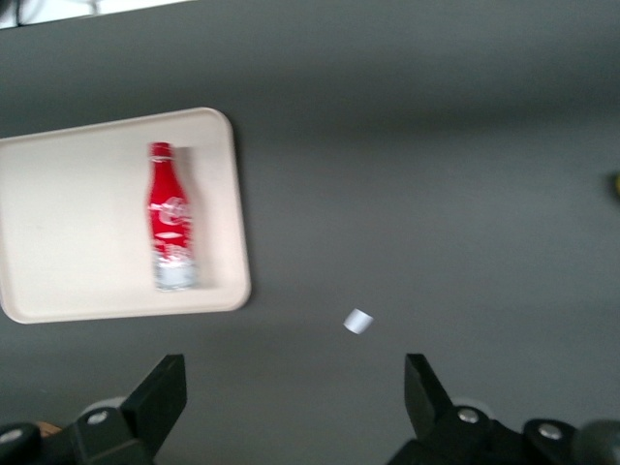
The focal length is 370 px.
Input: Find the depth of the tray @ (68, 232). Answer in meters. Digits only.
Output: 0.51
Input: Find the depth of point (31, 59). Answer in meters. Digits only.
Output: 0.50
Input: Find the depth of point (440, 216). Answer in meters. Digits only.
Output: 0.46
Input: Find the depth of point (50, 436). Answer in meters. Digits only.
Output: 0.10
